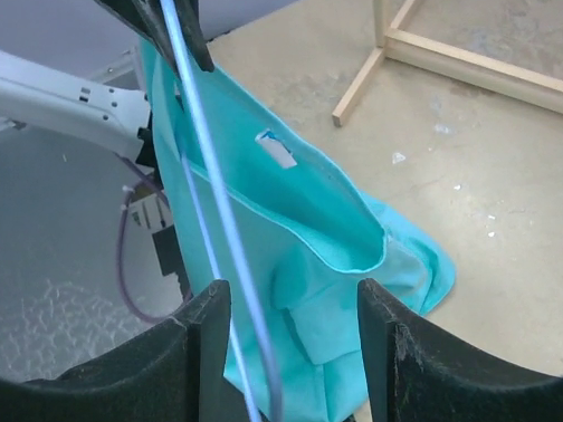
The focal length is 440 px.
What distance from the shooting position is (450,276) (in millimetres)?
477

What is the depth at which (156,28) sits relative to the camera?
0.626 feet

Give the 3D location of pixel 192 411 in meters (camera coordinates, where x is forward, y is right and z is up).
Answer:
(0.091, -0.019, -0.043)

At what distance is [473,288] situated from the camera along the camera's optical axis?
1.587 ft

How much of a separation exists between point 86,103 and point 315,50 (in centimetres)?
35.6

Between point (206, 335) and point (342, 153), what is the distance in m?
0.511

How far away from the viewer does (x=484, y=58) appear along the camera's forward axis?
549 millimetres

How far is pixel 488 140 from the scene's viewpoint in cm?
55.2

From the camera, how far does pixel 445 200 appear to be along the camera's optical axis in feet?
1.750

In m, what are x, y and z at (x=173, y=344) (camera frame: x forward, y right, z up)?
(0.088, -0.022, -0.027)

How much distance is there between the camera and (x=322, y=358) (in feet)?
1.492

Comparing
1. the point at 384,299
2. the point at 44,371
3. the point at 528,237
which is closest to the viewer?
the point at 384,299

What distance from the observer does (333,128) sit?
613 mm

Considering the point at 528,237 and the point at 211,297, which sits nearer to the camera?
the point at 211,297

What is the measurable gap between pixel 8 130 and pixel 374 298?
820 mm

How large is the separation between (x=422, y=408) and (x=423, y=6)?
712mm

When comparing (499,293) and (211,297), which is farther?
(499,293)

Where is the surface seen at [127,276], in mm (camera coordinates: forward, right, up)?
(590, -206, -88)

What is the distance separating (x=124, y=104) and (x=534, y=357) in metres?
0.514

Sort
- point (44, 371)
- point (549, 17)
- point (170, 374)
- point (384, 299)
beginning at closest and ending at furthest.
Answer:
point (170, 374) → point (384, 299) → point (44, 371) → point (549, 17)

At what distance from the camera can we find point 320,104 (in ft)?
2.086

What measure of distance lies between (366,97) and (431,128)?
0.102 metres

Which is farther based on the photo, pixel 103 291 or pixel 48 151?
pixel 48 151
